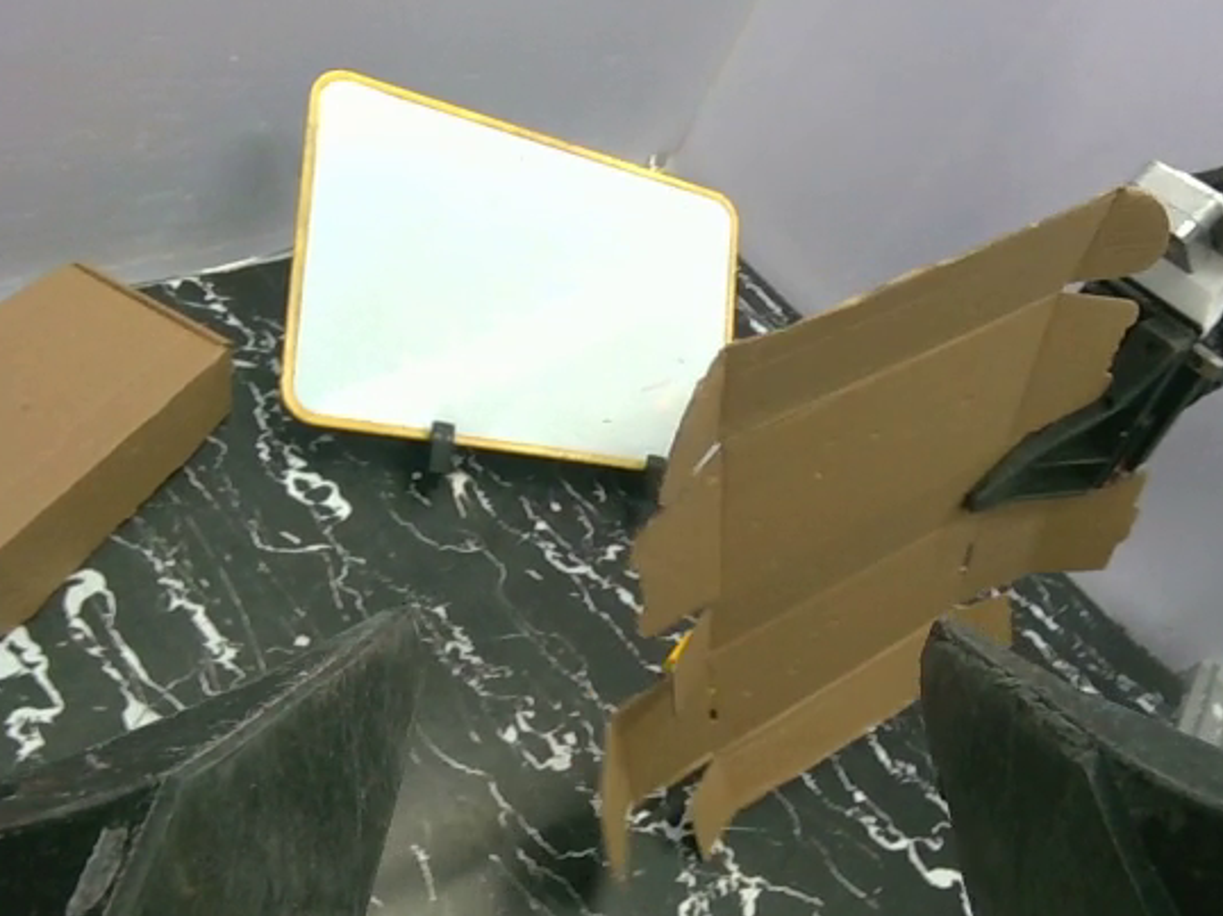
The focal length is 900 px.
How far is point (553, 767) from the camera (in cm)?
47.8
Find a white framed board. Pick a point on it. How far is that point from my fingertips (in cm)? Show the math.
Where the fingertips would meet: at (666, 637), depth: about 14.9 cm
White framed board: at (508, 285), depth: about 56.8 cm
Ahead = object depth - fingertip depth = 56.8 - 14.9 = 41.9 cm
Right of the fingertips: about -10.6 cm
Down from the fingertips: about -17.1 cm
Distance = sqrt(ahead^2 + right^2 + down^2) = sqrt(41.9^2 + (-10.6)^2 + (-17.1)^2) = 46.5 cm
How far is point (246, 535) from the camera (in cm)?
47.7
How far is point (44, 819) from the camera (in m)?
0.064
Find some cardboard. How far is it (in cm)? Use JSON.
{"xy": [94, 387], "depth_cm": 43.2}
